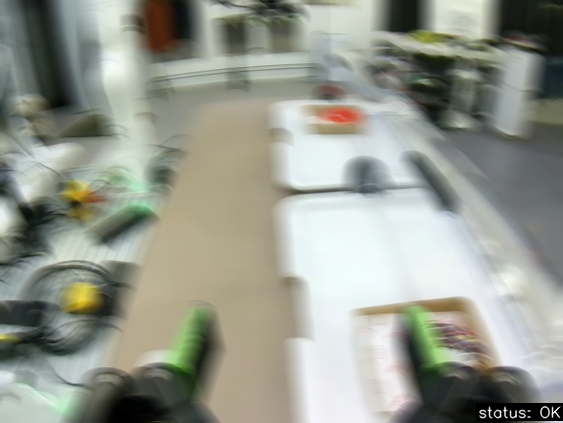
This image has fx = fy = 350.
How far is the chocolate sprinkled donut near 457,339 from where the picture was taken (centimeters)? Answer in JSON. {"answer_cm": 33}
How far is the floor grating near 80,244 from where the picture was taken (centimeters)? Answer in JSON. {"answer_cm": 78}
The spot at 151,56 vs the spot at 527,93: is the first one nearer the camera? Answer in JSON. {"answer": false}
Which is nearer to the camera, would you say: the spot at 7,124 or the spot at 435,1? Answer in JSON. {"answer": "spot at 7,124"}
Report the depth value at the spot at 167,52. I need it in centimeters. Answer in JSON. {"answer_cm": 390}
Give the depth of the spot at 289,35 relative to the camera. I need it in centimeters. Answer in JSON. {"answer_cm": 390}
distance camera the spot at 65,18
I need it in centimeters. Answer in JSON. {"answer_cm": 313}
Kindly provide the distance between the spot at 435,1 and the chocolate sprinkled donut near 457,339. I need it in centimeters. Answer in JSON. {"answer_cm": 313}
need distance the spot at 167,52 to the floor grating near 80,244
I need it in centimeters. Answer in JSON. {"answer_cm": 387}
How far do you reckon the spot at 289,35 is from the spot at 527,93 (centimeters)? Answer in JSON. {"answer_cm": 279}
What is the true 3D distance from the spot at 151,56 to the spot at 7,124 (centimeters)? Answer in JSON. {"answer_cm": 352}
